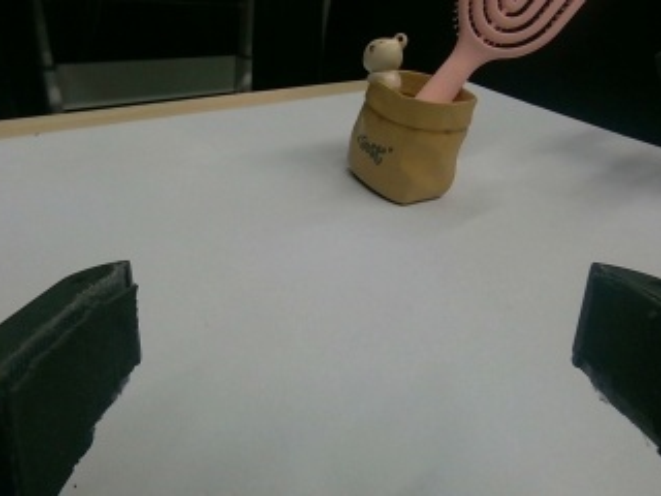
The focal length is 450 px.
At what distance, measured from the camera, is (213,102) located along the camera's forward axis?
51.3 cm

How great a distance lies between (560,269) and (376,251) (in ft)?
0.398

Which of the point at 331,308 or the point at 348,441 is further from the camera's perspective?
the point at 331,308

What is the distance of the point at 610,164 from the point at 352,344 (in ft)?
1.357

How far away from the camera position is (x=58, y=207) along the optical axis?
0.260 m

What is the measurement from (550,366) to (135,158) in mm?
302

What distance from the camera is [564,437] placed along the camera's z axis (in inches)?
7.33

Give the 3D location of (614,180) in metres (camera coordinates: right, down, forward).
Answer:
(0.275, -0.065, 0.442)

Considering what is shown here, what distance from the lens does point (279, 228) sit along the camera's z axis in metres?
0.279

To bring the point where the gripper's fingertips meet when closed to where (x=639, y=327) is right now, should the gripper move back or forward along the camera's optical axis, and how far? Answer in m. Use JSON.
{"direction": "back", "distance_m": 0.040}

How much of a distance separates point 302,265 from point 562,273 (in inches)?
6.57

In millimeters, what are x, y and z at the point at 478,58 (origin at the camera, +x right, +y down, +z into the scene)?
(97, -124, 296)

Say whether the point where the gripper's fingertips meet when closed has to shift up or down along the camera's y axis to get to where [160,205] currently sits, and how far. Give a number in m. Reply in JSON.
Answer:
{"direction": "up", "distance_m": 0.033}

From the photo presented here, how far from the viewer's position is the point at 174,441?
0.512ft

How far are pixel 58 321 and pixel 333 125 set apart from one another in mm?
414

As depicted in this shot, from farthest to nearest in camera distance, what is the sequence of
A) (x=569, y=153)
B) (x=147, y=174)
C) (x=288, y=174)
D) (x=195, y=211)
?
(x=569, y=153)
(x=288, y=174)
(x=147, y=174)
(x=195, y=211)

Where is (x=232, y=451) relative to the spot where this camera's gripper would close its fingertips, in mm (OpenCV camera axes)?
(-41, 66, 44)

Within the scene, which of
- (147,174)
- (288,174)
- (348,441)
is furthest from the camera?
(288,174)

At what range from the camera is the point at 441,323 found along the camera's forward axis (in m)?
0.231

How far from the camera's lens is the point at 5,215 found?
9.63 inches

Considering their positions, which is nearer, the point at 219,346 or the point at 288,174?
the point at 219,346

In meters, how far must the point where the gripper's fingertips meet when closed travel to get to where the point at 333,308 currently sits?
0.116

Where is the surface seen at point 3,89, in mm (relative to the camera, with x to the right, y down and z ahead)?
(-881, -426, 1160)

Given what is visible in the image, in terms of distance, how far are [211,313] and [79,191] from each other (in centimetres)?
14.1

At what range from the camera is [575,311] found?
0.849ft

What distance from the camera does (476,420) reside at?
0.185 meters

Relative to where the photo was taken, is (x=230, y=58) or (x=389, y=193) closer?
(x=389, y=193)
